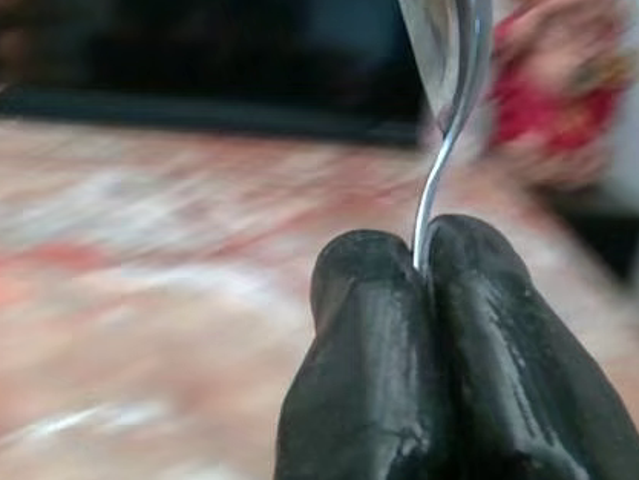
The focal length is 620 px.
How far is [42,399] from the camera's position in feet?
0.954

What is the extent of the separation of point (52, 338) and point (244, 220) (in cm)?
21.1

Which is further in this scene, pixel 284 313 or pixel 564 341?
pixel 284 313

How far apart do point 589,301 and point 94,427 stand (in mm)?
344

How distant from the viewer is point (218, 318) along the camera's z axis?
371mm

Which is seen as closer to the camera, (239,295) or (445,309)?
(445,309)

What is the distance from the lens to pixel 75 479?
24.7cm

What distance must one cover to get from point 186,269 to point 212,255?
2.9cm

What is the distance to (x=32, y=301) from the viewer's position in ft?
1.225

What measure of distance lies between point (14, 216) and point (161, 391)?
0.266 m

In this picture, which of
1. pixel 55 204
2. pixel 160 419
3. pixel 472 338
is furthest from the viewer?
pixel 55 204

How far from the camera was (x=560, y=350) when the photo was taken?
6.7 cm

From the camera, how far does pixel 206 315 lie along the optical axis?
37.3cm

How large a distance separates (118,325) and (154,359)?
0.041 meters

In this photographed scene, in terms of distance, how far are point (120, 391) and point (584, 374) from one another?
0.272 meters

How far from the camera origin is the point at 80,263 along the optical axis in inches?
16.73

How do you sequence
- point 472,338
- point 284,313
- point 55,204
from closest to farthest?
point 472,338
point 284,313
point 55,204

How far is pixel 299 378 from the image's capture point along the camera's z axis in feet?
0.229

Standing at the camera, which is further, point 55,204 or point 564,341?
point 55,204

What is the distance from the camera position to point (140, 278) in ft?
1.345

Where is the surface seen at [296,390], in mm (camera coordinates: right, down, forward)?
(-3, 16, 68)

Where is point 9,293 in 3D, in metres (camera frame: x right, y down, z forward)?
(-0.190, 0.033, 0.379)

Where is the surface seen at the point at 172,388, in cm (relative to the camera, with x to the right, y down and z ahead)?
(-7.3, 7.4, 30.6)
